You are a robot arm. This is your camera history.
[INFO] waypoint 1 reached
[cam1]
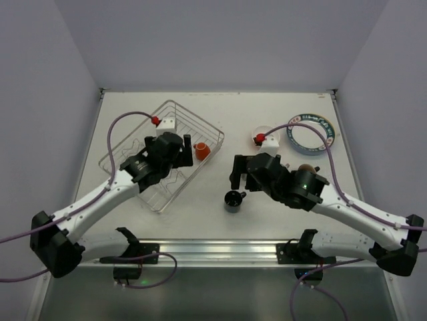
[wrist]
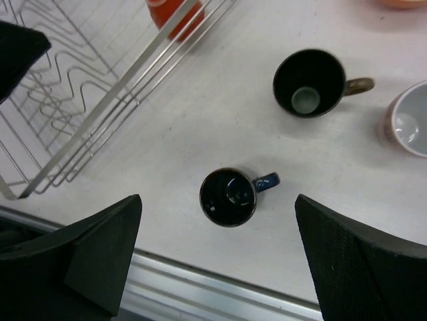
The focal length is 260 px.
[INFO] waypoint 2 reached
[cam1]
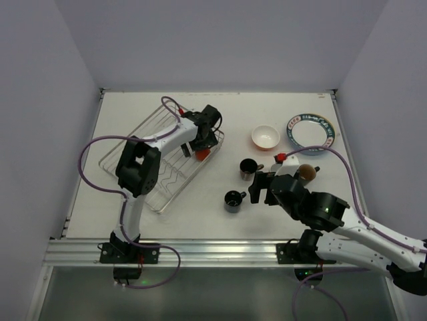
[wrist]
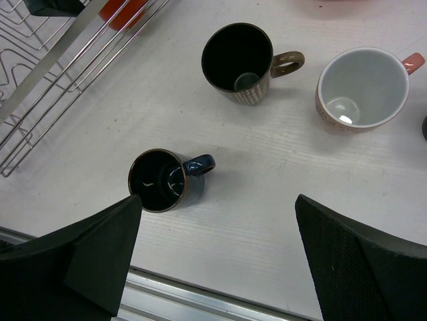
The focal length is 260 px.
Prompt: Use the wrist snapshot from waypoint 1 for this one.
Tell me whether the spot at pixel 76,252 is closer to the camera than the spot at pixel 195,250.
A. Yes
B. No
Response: A

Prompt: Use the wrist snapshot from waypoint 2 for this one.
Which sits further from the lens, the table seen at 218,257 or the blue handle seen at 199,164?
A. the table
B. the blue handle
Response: A

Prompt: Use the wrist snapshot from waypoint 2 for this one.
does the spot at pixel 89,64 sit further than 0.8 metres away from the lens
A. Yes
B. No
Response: B

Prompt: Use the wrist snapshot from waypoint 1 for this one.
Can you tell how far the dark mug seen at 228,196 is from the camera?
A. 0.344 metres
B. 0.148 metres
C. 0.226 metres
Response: A

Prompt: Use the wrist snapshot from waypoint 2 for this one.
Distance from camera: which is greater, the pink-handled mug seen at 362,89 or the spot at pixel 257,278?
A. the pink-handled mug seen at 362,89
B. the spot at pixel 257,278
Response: B

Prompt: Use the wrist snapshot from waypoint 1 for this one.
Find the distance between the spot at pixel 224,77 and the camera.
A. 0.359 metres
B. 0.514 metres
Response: A

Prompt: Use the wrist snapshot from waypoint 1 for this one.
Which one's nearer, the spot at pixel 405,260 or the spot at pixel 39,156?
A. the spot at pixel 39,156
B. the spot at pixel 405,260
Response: B

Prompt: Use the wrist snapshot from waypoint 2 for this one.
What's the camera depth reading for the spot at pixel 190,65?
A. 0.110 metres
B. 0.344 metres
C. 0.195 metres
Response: B

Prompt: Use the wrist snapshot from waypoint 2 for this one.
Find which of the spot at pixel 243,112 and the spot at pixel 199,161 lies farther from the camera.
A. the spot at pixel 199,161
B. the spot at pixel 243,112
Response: B

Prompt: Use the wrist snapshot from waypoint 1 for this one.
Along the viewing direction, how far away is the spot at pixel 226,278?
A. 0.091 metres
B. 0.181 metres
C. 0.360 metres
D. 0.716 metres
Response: C

